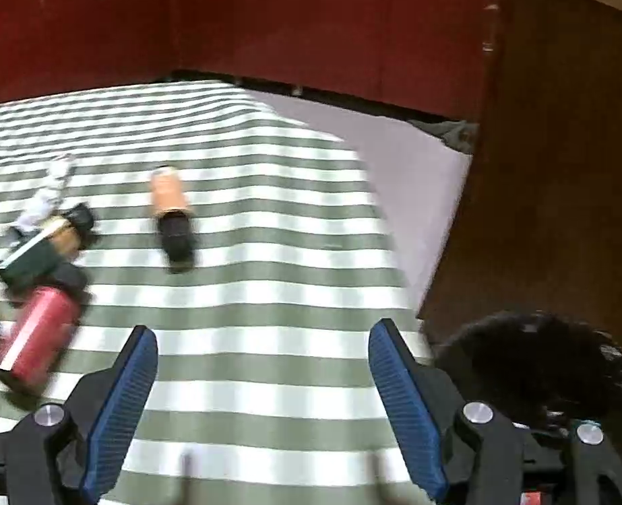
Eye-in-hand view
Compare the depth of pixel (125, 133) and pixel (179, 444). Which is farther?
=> pixel (125, 133)
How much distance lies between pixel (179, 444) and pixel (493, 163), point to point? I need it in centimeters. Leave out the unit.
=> 55.5
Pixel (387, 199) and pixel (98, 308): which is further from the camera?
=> pixel (387, 199)
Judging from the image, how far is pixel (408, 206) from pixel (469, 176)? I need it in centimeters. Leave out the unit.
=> 69.5
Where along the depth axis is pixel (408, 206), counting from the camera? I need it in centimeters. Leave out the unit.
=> 128.7
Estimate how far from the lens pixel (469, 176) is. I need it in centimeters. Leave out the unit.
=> 59.6
